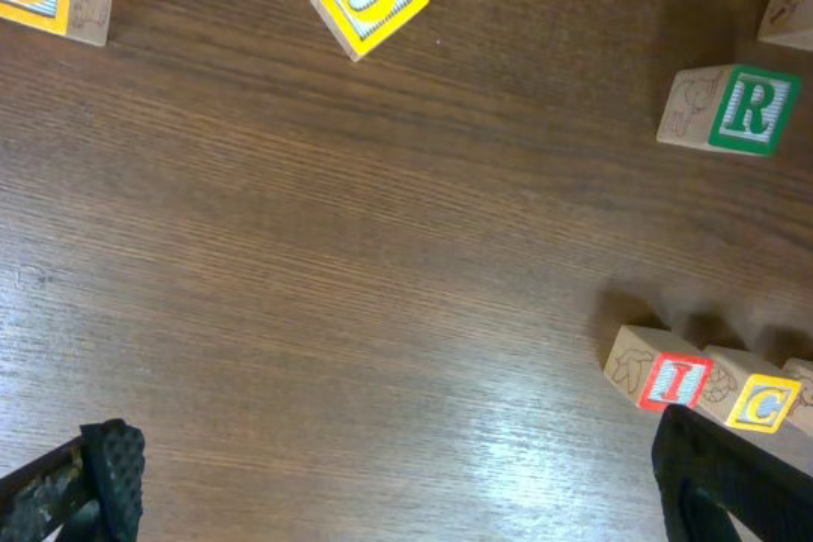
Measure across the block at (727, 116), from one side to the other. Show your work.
Physical size ≈ 3.1 cm
Edge pixels: (721, 151), (736, 65)
Size in the image = √((736 − 721)² + (151 − 65)²) = 87 px
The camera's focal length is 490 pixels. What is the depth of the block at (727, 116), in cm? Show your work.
Depth = focal length × physical size ÷ size in the image = 490 × 3.1 ÷ 87 = 17.5 cm
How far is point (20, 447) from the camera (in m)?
0.232
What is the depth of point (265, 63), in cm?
19.1
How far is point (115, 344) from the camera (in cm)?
22.1
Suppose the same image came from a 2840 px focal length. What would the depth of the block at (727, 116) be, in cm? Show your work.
Depth = focal length × physical size ÷ size in the image = 2840 × 3.1 ÷ 87 = 101.2 cm
